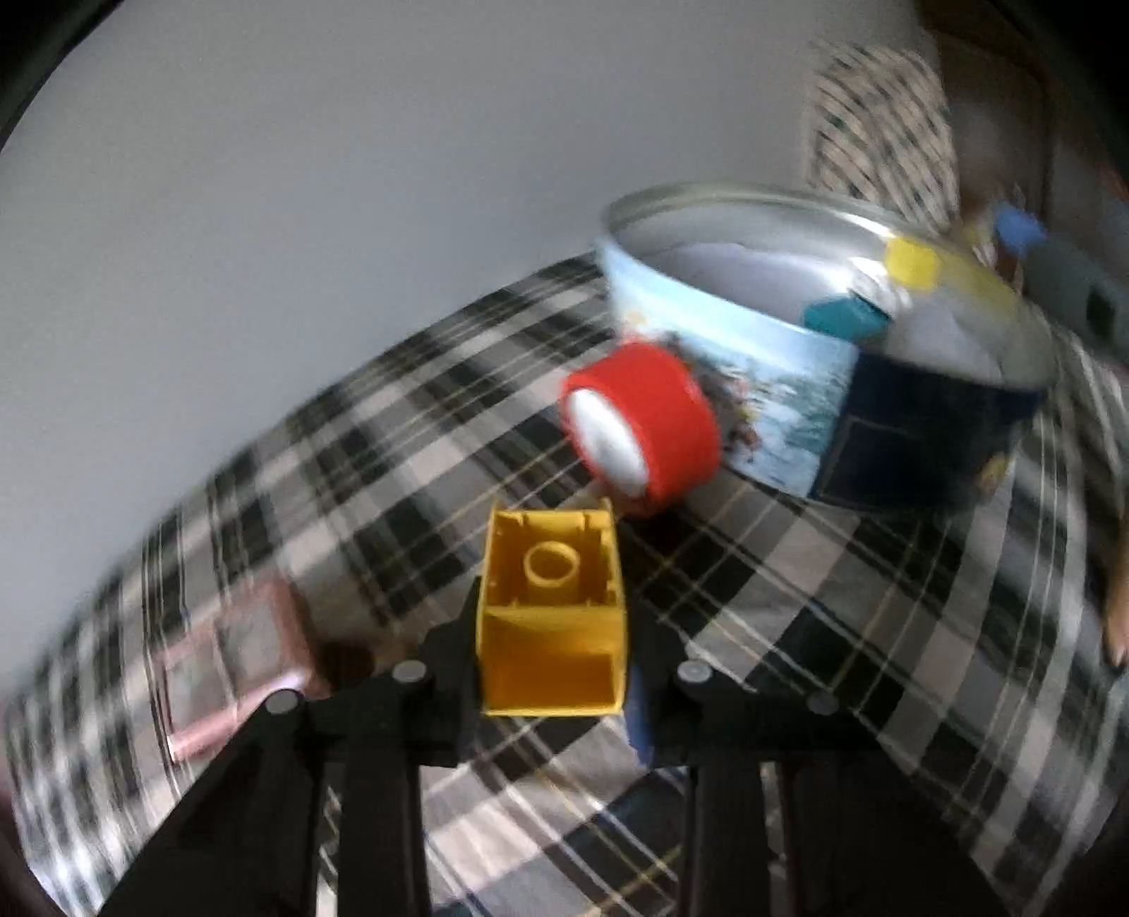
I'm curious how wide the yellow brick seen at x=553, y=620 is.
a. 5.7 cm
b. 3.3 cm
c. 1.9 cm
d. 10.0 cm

b

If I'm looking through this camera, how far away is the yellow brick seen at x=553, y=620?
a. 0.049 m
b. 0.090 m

b

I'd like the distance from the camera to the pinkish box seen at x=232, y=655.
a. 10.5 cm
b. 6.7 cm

a

